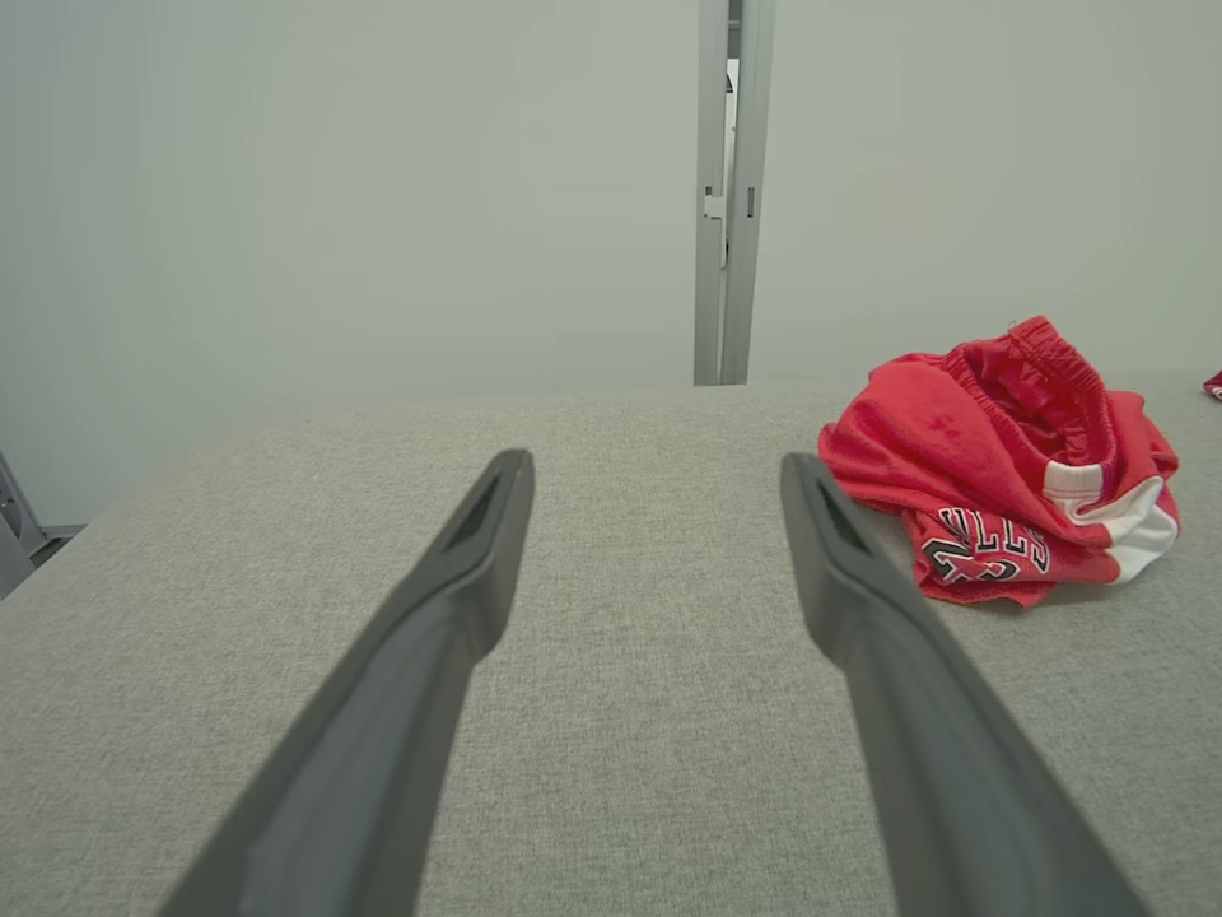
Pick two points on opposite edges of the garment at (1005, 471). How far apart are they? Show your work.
Real span ~ 12.3 cm
Edge pixels: (912, 546), (1108, 391)
Apparent span = sqrt((1108 - 912)**2 + (546 - 391)**2) = 250 px
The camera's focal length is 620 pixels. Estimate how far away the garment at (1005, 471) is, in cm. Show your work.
Distance = focal length * real span / apparent span = 620 * 12.3 / 250 = 30.5 cm
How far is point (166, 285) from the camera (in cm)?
76.4
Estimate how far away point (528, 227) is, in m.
0.77
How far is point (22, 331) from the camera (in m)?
0.77
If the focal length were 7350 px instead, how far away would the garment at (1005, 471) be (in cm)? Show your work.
Distance = focal length * real span / apparent span = 7350 * 12.3 / 250 = 361.6 cm
